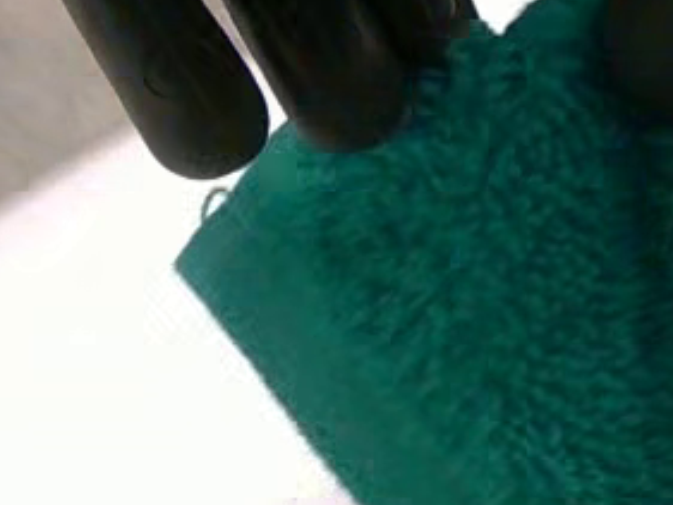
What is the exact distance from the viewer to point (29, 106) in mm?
670

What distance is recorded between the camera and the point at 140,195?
589 millimetres

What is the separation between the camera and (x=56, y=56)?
26.09 inches

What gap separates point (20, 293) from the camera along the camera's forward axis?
557mm
